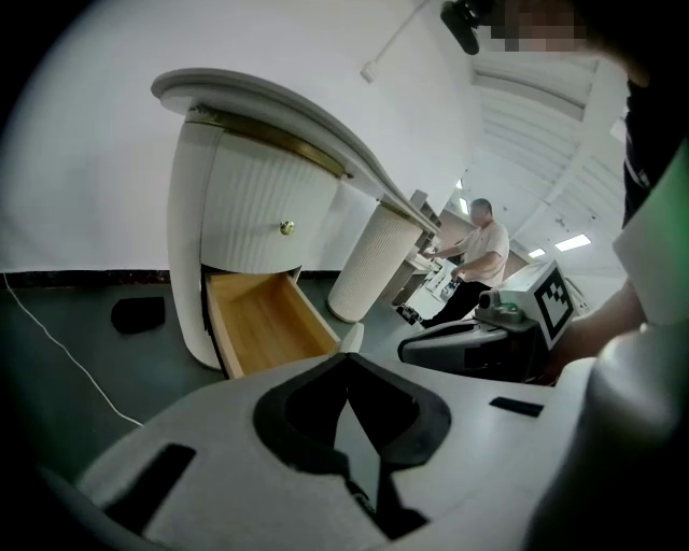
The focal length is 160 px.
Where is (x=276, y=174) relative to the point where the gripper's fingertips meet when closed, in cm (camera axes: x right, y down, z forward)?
(-11.1, -20.4, 10.0)

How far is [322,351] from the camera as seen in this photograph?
1.276 ft

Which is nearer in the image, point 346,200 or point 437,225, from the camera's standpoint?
point 346,200

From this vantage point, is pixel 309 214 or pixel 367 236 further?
pixel 367 236

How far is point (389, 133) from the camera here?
0.825 m

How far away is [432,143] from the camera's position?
1.096 metres

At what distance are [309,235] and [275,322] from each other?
10.64 inches

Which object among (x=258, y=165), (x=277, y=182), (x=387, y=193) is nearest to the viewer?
(x=258, y=165)

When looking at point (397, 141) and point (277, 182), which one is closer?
point (277, 182)

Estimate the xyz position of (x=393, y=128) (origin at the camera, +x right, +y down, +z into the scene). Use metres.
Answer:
(0.310, -0.944, 0.813)

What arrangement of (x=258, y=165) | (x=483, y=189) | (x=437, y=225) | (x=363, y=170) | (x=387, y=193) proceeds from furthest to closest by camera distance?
(x=483, y=189) → (x=437, y=225) → (x=387, y=193) → (x=363, y=170) → (x=258, y=165)

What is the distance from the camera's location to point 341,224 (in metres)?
1.109

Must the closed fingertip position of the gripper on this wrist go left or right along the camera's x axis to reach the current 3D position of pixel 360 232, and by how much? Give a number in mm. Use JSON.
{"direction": "right", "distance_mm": 111}

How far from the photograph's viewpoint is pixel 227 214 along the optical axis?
0.211 metres

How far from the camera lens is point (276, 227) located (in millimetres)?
264

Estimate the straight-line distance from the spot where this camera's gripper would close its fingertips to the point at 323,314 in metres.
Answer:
0.971

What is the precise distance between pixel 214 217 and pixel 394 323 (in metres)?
1.394

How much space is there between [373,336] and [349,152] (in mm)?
1113

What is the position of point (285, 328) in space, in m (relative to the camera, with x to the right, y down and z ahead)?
(-0.168, 0.153, 0.432)

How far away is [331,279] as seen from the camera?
1407mm

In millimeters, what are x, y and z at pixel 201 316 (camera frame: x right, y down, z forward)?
(-346, 102, 311)

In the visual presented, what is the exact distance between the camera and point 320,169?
25.2cm

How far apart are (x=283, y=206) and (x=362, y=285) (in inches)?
29.27

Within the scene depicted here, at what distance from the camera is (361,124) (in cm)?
69.2

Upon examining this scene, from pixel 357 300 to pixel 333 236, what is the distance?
488 mm

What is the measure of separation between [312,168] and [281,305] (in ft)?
1.273

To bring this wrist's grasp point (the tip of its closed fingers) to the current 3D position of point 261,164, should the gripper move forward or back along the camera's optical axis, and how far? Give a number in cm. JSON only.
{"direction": "forward", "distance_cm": 8.0}
